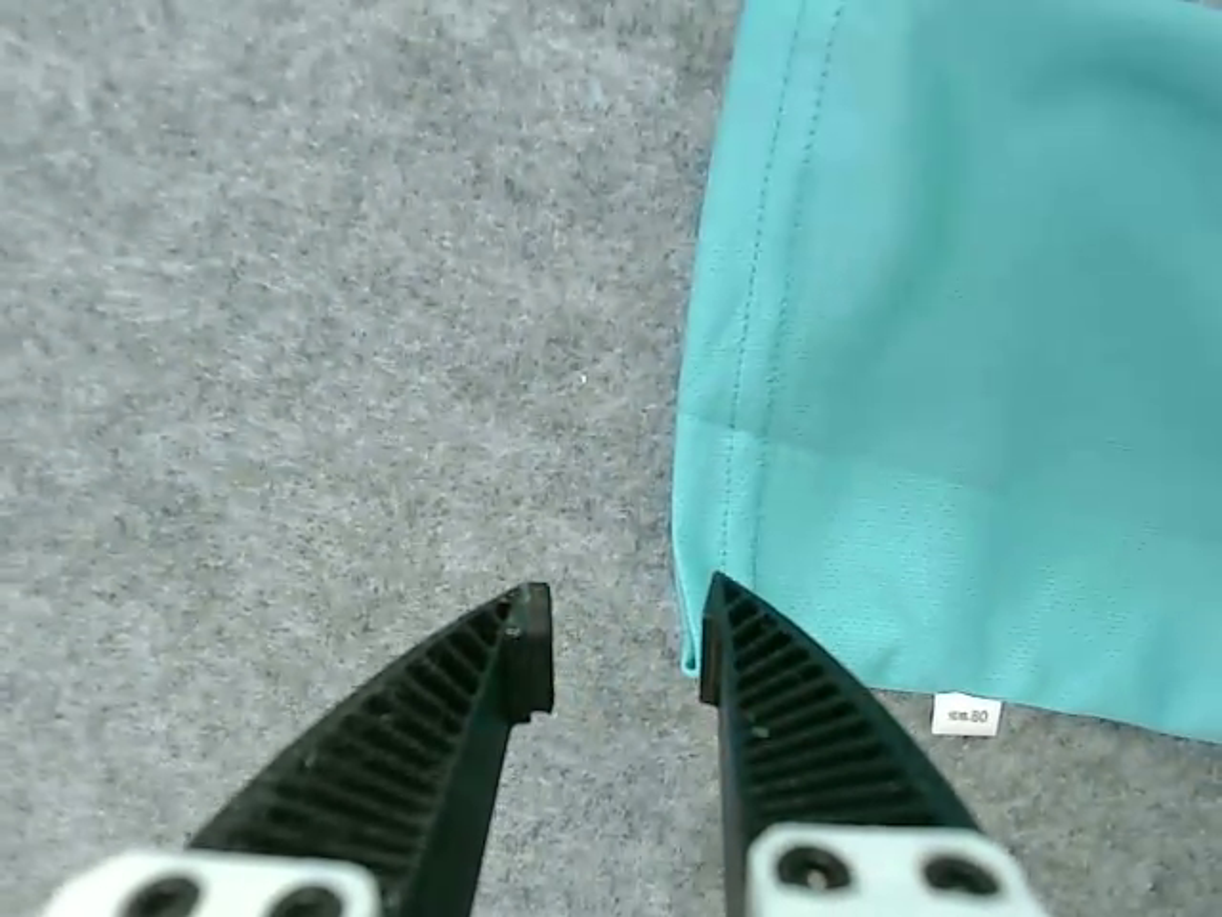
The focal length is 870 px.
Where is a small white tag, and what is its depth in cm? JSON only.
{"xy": [969, 717], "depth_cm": 20.0}
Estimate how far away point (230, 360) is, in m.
0.186
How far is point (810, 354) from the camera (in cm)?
17.4
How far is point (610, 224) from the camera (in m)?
0.174
